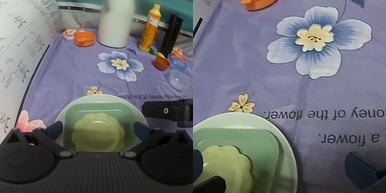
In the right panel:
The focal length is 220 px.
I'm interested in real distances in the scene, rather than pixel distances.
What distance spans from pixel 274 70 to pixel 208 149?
15.0 centimetres

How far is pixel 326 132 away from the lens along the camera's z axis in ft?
0.817

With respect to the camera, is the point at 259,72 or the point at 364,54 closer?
the point at 364,54

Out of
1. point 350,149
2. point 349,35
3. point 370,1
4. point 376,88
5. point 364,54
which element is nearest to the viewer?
point 350,149

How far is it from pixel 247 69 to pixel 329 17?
17.2cm

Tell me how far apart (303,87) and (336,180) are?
13.3 cm

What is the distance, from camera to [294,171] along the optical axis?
0.692 ft

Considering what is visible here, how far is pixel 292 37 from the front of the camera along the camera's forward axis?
0.367 metres

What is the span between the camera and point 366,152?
8.68 inches

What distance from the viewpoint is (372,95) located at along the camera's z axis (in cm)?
25.9

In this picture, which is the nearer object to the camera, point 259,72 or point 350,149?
point 350,149

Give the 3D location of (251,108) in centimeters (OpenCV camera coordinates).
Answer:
(-5.2, 1.6, 30.1)

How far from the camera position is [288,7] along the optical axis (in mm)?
426

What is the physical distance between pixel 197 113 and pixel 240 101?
77mm

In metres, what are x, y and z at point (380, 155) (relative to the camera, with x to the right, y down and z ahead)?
(0.097, 0.062, 0.213)

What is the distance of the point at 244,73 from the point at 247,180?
18.1 centimetres

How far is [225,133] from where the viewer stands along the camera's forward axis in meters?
0.269

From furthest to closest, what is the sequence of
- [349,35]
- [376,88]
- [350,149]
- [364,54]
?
[349,35], [364,54], [376,88], [350,149]

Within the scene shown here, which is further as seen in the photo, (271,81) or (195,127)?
(271,81)

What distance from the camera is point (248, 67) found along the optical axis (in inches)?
13.90

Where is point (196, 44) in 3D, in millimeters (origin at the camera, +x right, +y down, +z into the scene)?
(-193, -110, 424)

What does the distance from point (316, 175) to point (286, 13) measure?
0.314m

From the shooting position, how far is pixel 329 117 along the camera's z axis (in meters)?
0.258
